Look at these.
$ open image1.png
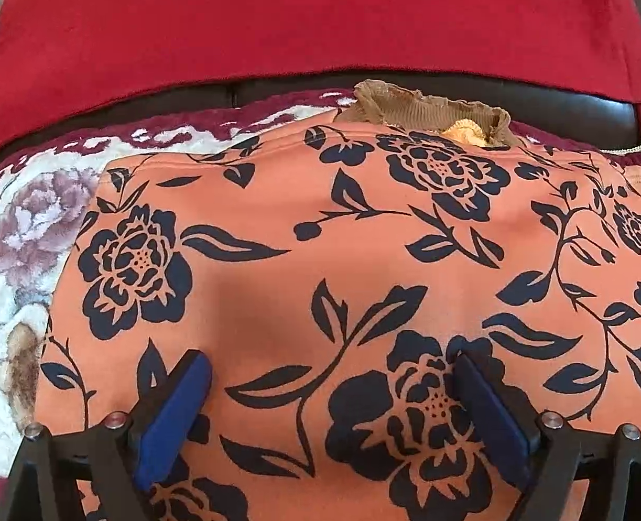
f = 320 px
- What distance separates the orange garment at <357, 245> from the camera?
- 5.5 in
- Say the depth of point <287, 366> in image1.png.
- 4.5 in
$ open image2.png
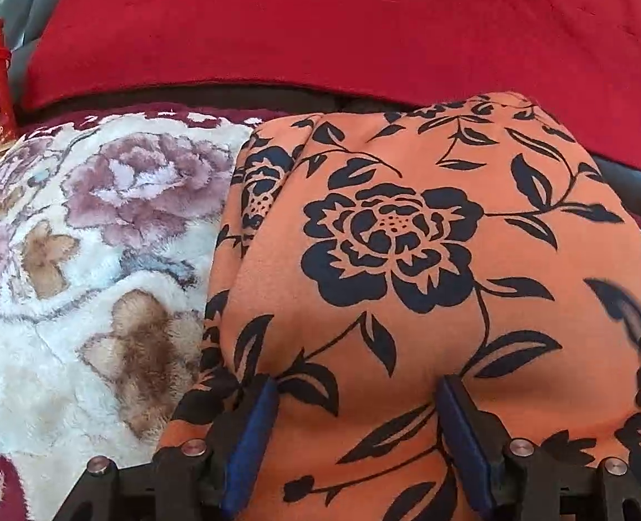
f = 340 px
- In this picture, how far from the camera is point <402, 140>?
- 6.6 in
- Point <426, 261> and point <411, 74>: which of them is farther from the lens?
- Point <411, 74>
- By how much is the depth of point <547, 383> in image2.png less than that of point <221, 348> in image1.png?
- 1.3 in
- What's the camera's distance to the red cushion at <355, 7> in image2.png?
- 12.6 in
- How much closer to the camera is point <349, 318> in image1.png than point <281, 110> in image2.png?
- 10.3 in
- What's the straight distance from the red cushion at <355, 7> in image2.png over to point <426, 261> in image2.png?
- 14.2 in
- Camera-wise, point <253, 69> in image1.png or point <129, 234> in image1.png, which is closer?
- Point <129, 234> in image1.png
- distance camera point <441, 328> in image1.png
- 4.7 in
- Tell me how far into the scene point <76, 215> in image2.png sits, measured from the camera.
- 7.1 in
